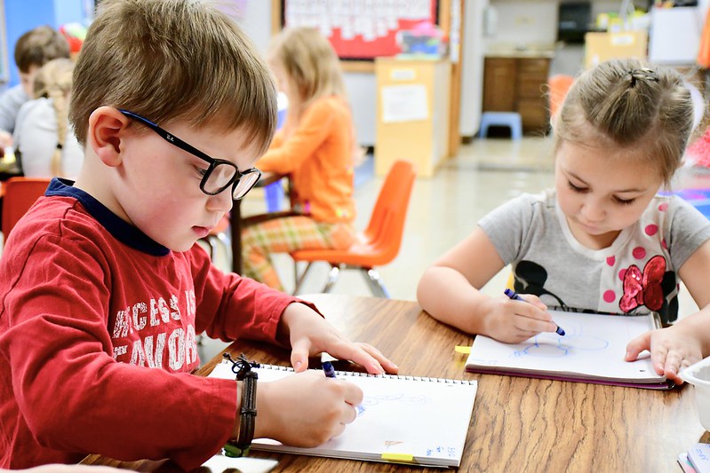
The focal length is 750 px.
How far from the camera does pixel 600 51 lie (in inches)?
238

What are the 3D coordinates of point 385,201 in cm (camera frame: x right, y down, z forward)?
(10, -11, 248)

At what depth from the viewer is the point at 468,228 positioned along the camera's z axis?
4.32 meters

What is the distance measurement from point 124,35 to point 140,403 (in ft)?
1.21

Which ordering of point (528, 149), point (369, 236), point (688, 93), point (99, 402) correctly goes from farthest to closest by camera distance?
point (528, 149) → point (369, 236) → point (688, 93) → point (99, 402)

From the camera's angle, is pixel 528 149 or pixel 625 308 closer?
pixel 625 308

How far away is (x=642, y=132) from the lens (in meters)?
1.16

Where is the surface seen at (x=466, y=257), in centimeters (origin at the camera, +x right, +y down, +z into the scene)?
(19, 4, 128)

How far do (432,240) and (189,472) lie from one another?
11.4ft

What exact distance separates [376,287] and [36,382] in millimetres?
1806

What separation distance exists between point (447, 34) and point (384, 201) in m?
4.38

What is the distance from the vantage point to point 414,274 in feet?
11.5

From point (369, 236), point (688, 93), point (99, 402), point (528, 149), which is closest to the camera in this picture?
point (99, 402)

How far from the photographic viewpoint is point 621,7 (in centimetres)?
866

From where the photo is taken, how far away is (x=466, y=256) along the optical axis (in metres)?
1.28

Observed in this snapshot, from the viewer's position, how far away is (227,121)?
77 centimetres

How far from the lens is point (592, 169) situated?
1163 millimetres

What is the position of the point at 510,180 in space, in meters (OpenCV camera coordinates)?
(1.20, -0.43, 5.80)

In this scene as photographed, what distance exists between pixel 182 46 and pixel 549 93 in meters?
1.01

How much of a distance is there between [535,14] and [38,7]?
6.02m

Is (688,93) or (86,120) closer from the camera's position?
(86,120)

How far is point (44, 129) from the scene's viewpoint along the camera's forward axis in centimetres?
245

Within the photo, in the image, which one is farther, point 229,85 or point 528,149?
point 528,149
